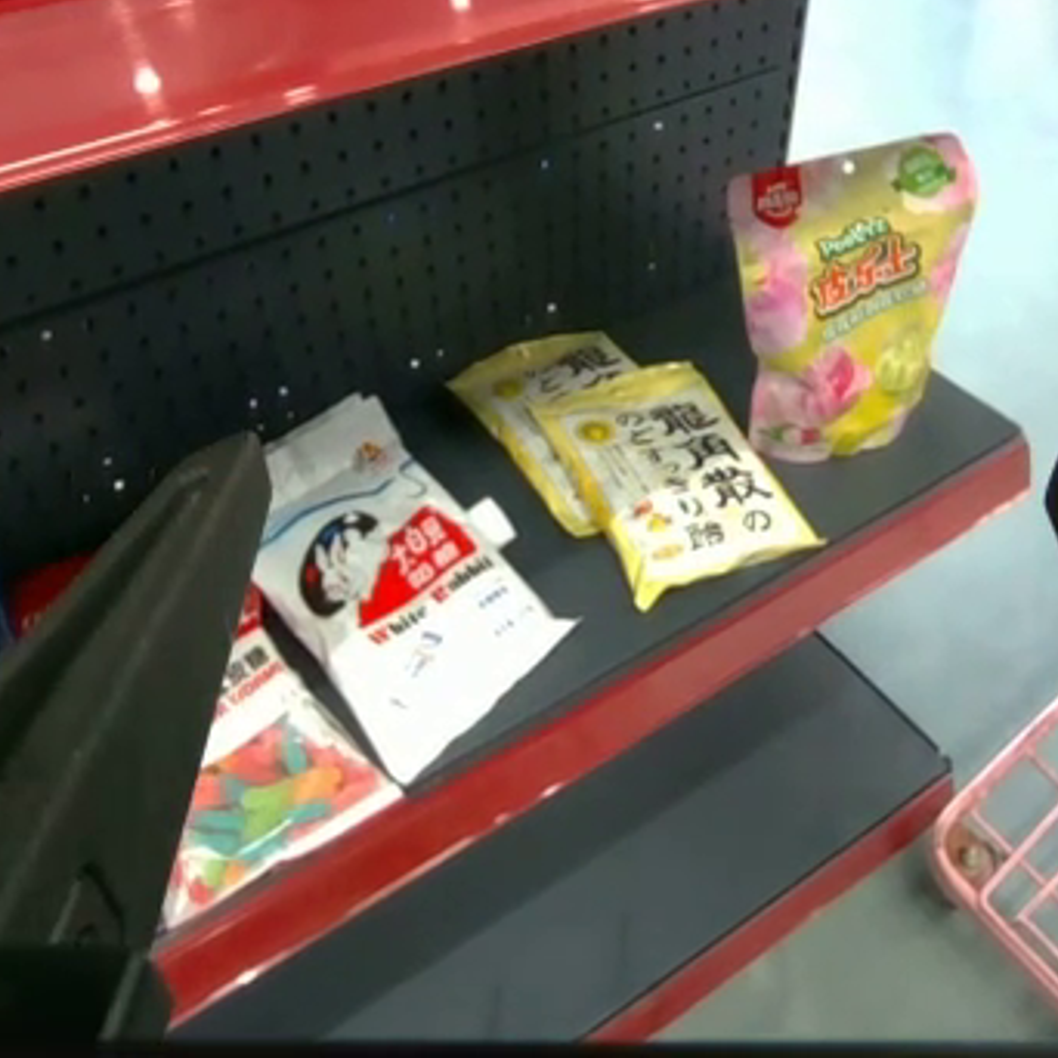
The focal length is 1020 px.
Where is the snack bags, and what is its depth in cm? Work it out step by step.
Location: (855, 255)
Edges: (849, 150), (875, 449)
Span in pixels = sqrt((875 - 849)^2 + (449 - 150)^2) = 300 px
Real span ≈ 20.4 cm
Depth = focal length * real span / span in pixels = 1020 * 20.4 / 300 = 69.4 cm
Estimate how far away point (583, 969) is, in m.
0.84
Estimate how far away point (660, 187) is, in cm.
79.2
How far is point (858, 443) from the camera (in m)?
0.72
